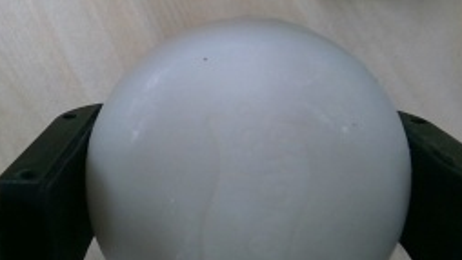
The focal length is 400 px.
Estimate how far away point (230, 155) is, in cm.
6.5
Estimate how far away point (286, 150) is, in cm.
6.5
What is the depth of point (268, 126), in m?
0.065
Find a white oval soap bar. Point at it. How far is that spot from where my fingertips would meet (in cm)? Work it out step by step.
Where the fingertips would meet: pixel (228, 122), depth ≈ 11.2 cm
White oval soap bar: pixel (248, 171), depth ≈ 6.5 cm
Ahead = object depth - fingertip depth = 6.5 - 11.2 = -4.7 cm
Right of the fingertips ≈ 0.0 cm
Down from the fingertips ≈ 0.5 cm
Total distance = √(ahead² + right² + down²) = √((-4.7)² + 0.0² + 0.5²) = 4.7 cm
